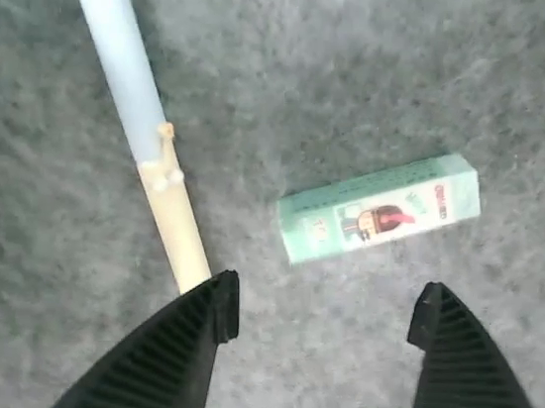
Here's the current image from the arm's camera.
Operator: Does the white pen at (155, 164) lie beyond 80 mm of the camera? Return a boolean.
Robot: True
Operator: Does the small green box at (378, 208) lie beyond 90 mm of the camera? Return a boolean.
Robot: True
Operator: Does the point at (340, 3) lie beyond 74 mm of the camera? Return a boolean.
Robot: True
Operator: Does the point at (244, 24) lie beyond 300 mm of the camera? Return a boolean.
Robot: False
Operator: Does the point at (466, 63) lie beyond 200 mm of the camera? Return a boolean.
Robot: False
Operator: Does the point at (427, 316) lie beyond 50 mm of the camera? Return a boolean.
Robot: True
